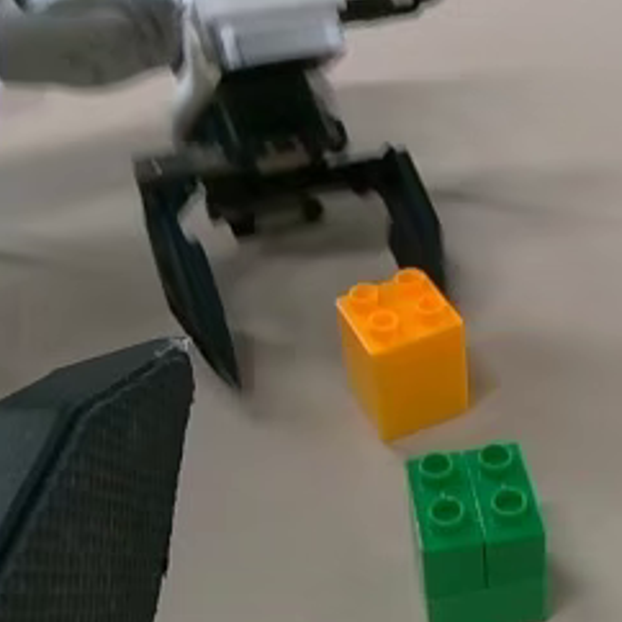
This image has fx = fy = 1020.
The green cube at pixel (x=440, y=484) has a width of 1.6 centimetres.
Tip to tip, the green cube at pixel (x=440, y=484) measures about 3.3 centimetres.
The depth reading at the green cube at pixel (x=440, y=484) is 24.6 centimetres.
